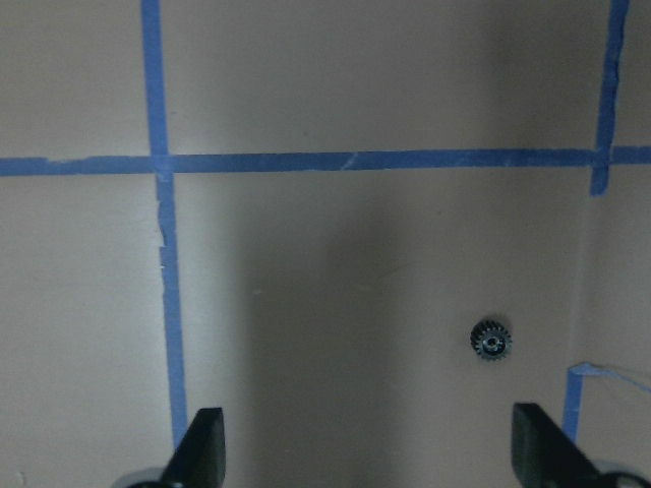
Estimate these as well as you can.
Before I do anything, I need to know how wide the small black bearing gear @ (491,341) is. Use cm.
That'd be about 2.6 centimeters.

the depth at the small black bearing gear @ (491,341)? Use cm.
The depth is 27.9 centimeters.

